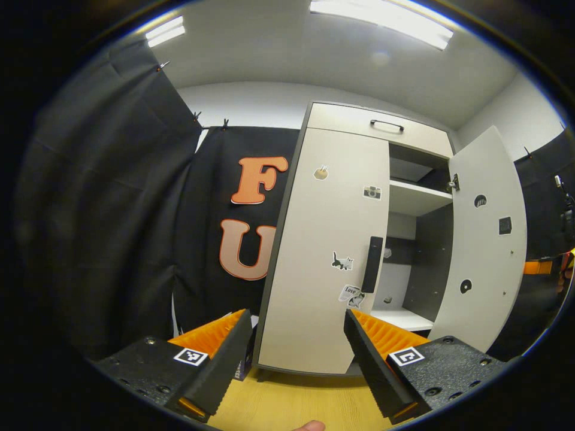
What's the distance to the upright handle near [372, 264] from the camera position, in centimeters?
About 38.2 centimeters from the camera.

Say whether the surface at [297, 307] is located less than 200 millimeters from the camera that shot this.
nope

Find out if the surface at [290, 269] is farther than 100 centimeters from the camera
nope

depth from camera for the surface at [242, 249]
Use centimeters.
About 98.4 centimeters from the camera.

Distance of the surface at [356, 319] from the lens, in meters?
Roughly 0.115 meters from the viewpoint.

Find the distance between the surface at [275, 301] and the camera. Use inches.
It's 16.6 inches away.

